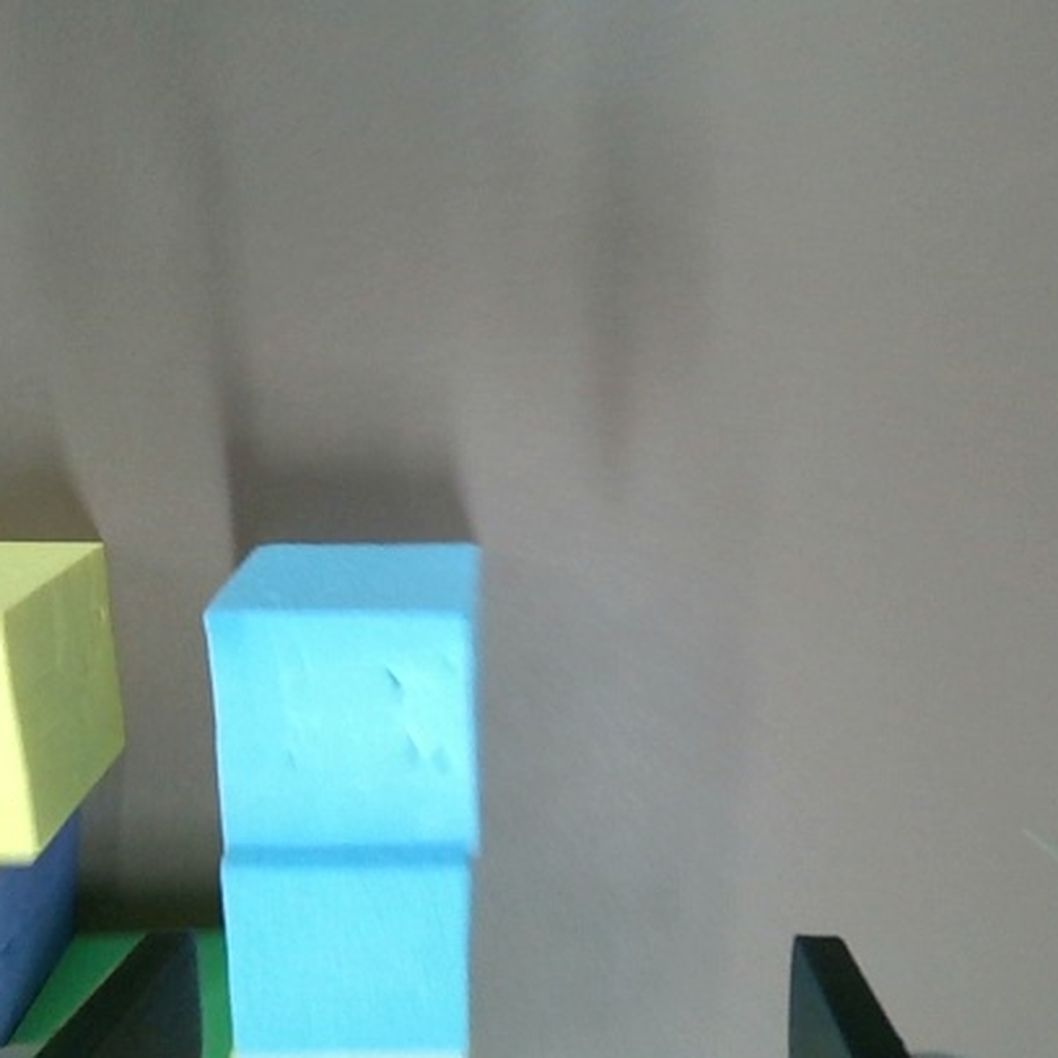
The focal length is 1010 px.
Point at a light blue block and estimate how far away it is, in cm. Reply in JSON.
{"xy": [338, 641], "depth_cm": 21.1}
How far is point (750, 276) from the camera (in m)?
0.256
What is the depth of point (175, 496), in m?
0.266
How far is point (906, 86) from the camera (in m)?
0.245
